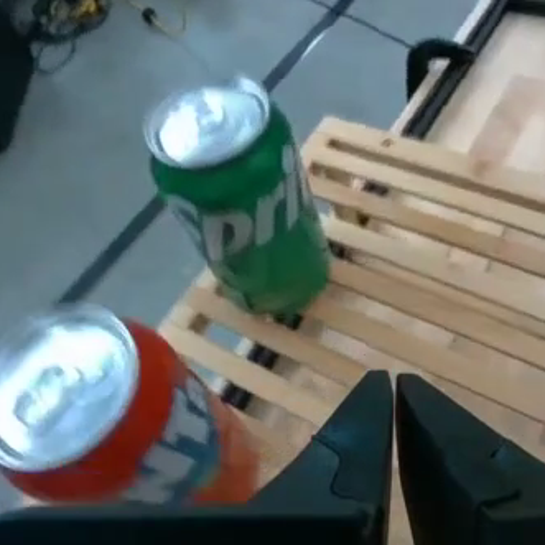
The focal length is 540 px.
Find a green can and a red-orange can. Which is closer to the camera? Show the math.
Green can: at (228, 170), depth ≈ 21.4 cm
Red-orange can: at (102, 427), depth ≈ 15.9 cm
Comparison: 15.9 < 21.4
Closer: red-orange can
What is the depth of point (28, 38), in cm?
240.7
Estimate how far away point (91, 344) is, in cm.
17.5
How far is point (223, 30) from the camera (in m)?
2.264
